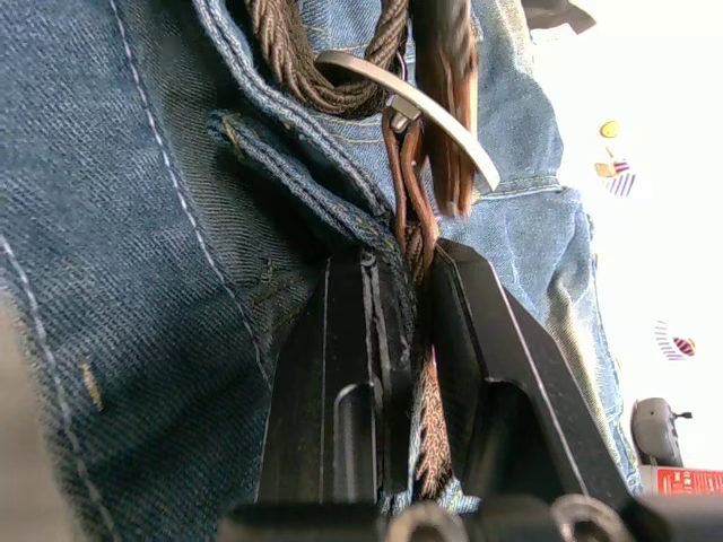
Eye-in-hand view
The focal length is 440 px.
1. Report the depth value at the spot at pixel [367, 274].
Close to 8.0 cm.
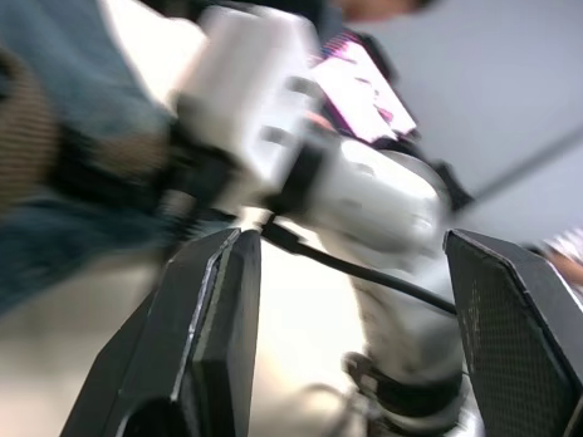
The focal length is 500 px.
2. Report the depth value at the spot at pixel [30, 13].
Close to 29.9 cm.
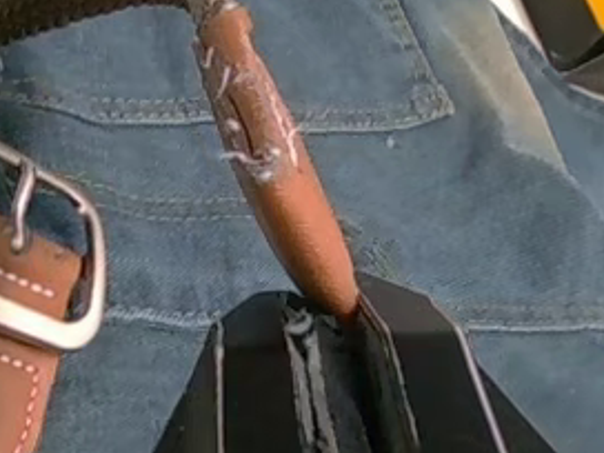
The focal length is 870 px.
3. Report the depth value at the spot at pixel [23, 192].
Close to 18.8 cm.
